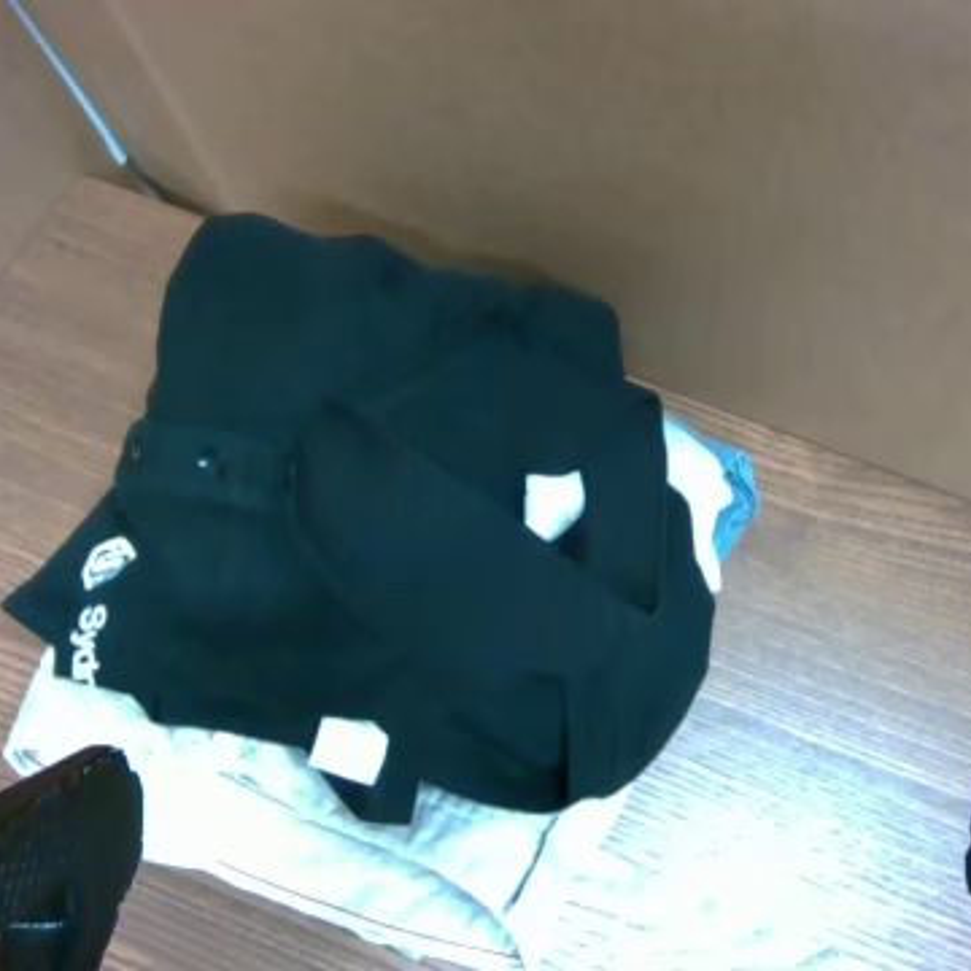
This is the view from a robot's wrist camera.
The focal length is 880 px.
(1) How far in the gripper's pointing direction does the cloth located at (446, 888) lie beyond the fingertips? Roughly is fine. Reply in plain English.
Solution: The approach depth from the fingertips to the cloth located at (446, 888) is about 18 centimetres.
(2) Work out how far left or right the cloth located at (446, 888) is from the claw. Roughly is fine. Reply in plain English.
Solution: The left/right displacement of the cloth located at (446, 888) relative to the tool tip is 5 centimetres left.
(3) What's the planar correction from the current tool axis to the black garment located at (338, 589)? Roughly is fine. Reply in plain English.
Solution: The in-plane displacement from the gripper axis to the black garment located at (338, 589) amounts to 8 centimetres left and 10 centimetres down.
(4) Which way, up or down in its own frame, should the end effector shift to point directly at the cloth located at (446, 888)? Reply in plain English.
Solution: In the gripper's own frame, the vertical direction toward the cloth located at (446, 888) is down.
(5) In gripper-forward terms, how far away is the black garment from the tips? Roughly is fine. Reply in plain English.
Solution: Depth-wise, along the approach, the black garment lies in front of the fingers by 20 centimetres.
